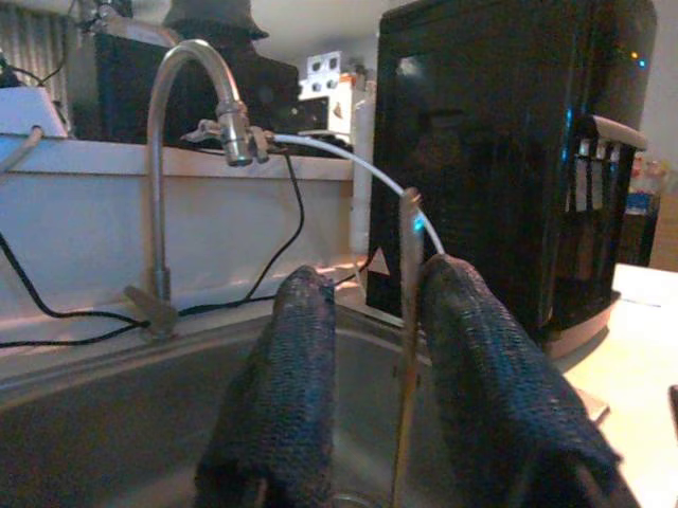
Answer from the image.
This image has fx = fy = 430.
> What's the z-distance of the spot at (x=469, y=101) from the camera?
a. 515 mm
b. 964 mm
a
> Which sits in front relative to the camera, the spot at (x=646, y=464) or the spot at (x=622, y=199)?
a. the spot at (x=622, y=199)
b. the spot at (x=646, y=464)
b
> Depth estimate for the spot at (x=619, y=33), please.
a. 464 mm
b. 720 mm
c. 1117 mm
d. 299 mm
a
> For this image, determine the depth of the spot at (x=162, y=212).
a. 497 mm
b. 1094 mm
a
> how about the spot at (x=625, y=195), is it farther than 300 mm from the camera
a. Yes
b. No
a
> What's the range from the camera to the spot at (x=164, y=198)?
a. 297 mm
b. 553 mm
b
